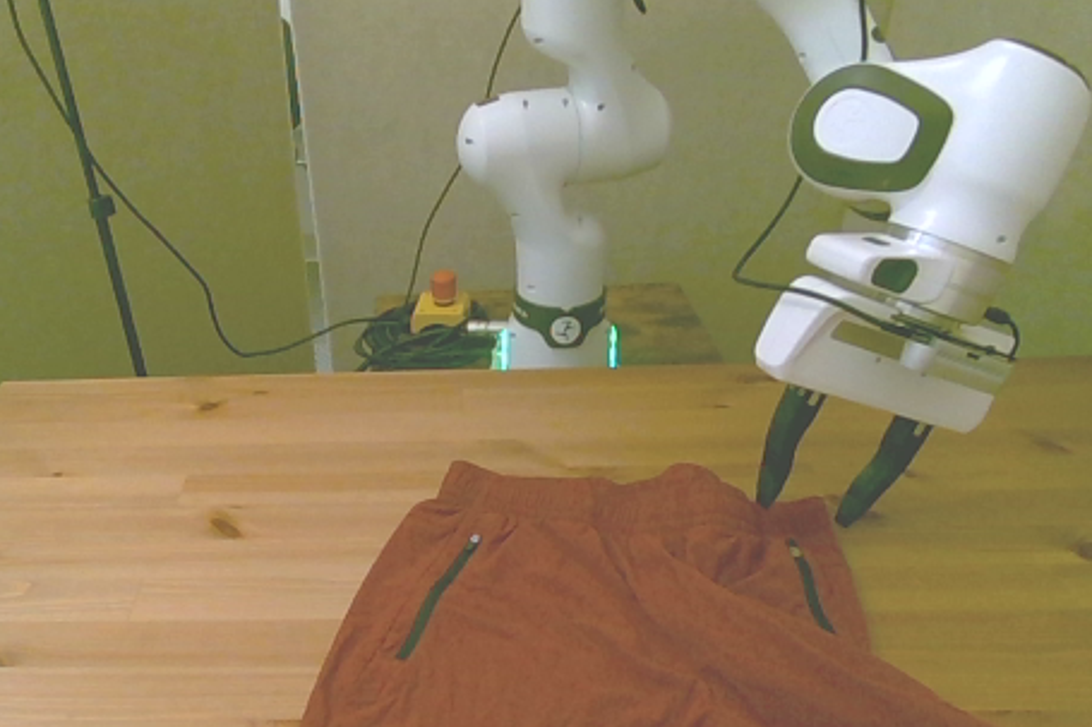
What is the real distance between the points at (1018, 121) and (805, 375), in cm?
20.3
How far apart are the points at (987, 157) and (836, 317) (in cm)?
13.4
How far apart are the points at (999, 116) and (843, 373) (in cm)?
18.7
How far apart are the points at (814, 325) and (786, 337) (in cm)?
2.0
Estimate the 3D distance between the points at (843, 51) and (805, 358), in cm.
28.9
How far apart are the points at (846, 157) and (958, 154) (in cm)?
6.9
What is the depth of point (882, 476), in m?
0.727
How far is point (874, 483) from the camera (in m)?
0.731
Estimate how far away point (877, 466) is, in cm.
73.2
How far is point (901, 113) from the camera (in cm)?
62.8
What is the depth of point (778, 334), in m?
0.660
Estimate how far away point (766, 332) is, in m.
0.673
